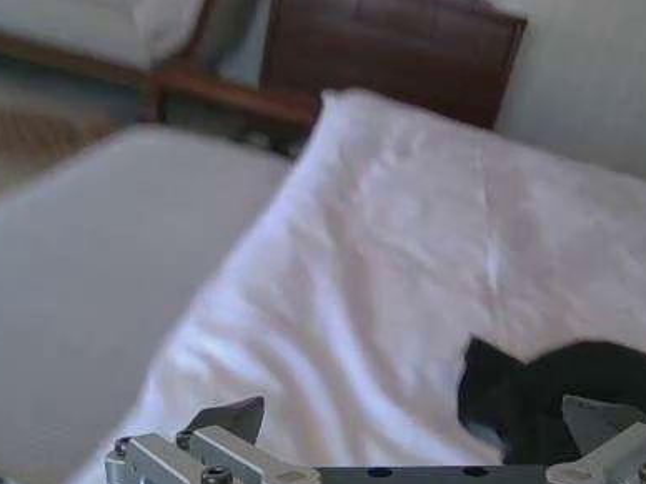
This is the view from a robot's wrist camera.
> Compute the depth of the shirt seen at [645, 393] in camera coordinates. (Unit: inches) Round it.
23 inches
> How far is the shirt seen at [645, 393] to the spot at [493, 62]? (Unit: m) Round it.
2.65 meters
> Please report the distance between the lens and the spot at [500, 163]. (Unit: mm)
1374 millimeters
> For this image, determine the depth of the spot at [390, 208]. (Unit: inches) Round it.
40 inches
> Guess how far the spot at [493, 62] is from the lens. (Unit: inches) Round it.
118 inches
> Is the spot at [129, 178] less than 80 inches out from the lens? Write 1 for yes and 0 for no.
1
